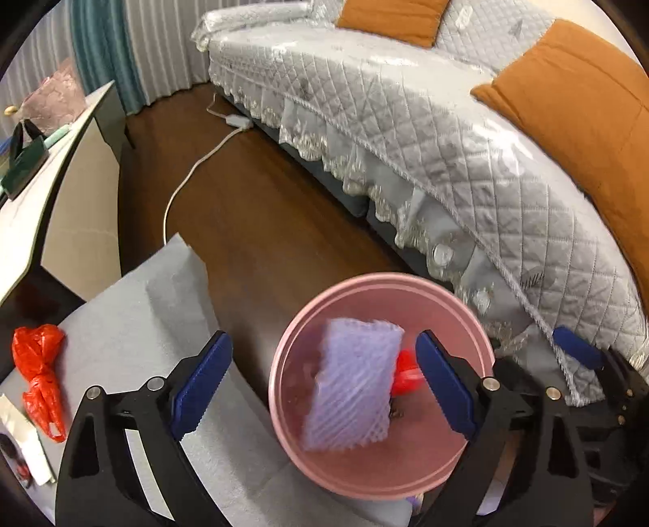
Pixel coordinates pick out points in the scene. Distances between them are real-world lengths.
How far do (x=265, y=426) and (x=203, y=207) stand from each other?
0.657 m

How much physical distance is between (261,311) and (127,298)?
34.4cm

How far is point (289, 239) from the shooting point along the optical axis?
25.12 inches

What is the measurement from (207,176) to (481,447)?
0.919 metres

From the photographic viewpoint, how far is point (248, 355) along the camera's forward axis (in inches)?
19.06

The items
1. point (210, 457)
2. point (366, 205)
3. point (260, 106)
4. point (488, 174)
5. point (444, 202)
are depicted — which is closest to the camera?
point (210, 457)

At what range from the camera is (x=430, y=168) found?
0.326 metres

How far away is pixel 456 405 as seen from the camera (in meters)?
0.067

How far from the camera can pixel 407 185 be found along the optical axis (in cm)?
38.6

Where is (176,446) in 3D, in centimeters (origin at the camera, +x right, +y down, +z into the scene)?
(-3.8, 4.7, 4.2)

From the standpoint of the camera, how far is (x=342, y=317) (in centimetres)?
29.5

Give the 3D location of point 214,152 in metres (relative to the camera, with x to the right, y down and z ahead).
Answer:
(-0.430, -0.436, 0.837)

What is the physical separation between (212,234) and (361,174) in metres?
0.426

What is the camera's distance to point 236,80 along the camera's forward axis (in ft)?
2.446

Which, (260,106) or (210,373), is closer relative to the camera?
(210,373)

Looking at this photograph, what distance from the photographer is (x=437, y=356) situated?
0.088 m

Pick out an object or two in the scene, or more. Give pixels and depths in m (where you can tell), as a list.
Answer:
- red plastic bag (39, 373)
- low table (40, 194)
- grey cloth (134, 323): 0.193 m
- quilted grey cover (426, 133): 0.301 m
- white cable (190, 174)
- pink bin (283, 364): 0.224 m

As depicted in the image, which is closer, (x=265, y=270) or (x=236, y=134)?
(x=265, y=270)
